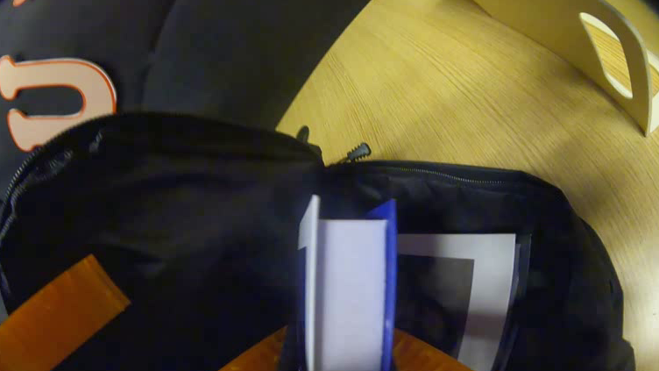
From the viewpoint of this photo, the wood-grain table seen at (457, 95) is 24.6 centimeters away.
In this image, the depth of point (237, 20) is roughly 37.2 centimeters.
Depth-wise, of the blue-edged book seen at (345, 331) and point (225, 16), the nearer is the blue-edged book seen at (345, 331).
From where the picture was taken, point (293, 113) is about 57.4 centimeters away.
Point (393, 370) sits 8.8 centimeters from the camera.
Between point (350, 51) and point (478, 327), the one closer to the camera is point (478, 327).
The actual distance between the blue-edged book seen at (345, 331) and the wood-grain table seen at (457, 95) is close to 25.5 centimeters.
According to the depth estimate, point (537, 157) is 17.2 centimeters from the camera.
